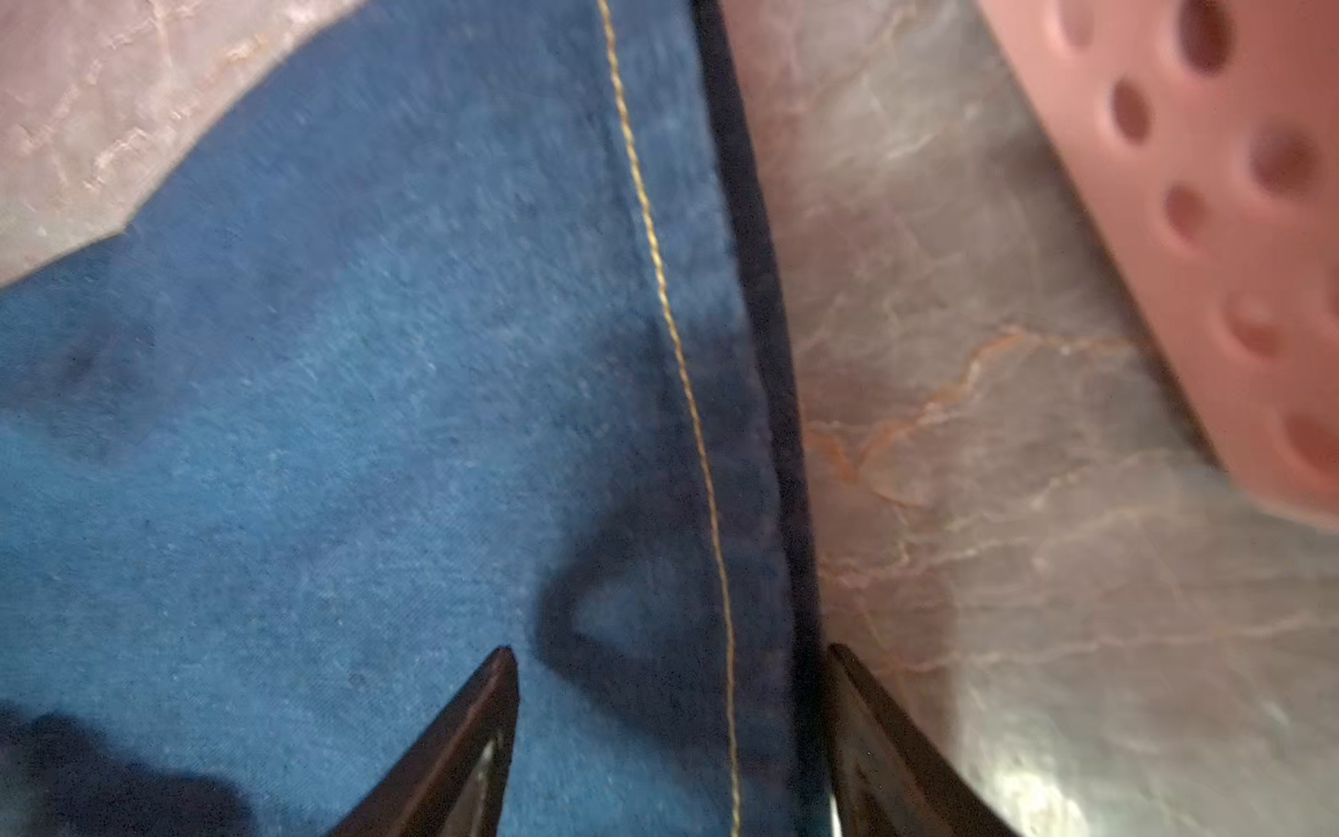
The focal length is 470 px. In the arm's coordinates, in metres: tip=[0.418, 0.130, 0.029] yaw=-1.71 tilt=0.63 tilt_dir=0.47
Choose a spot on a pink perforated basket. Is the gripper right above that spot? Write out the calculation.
Pink perforated basket: at (1183, 94)
Where the gripper would land: (674, 650)
Gap right in the picture: about 0.073 m
Gap up in the picture: about 0.082 m
Picture right, in the arm's axes = (cos(yaw), sin(yaw)) = (cos(-1.71), sin(-1.71)) = (-0.139, -0.990)
Picture up, in the arm's axes = (-sin(yaw), cos(yaw)) = (0.990, -0.139)
Move = gap right * picture right + gap up * picture up = 0.073 * (-0.139, -0.990) + 0.082 * (0.990, -0.139) = (0.071, -0.084) m
Target = tip + move = (0.418, 0.130) + (0.071, -0.084) = (0.489, 0.046) m
Length of the move = sqrt(0.071^2 + (-0.084)^2) = 0.110 m
Lined up (within 0.02 m)? 0.110 >= 0.02, so no
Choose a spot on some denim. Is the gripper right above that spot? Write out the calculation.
Denim: at (351, 466)
Where the gripper would land: (674, 650)
Gap right in the picture: about -0.073 m
Gap up in the picture: about 0.038 m
Picture right, in the arm's axes = (cos(yaw), sin(yaw)) = (cos(-1.71), sin(-1.71)) = (-0.139, -0.990)
Picture up, in the arm's axes = (-sin(yaw), cos(yaw)) = (0.990, -0.139)
Move = gap right * picture right + gap up * picture up = -0.073 * (-0.139, -0.990) + 0.038 * (0.990, -0.139) = (0.048, 0.067) m
Target = tip + move = (0.418, 0.130) + (0.048, 0.067) = (0.466, 0.197) m
Length of the move = sqrt(0.048^2 + 0.067^2) = 0.082 m
Lined up (within 0.02 m)? 0.082 >= 0.02, so no
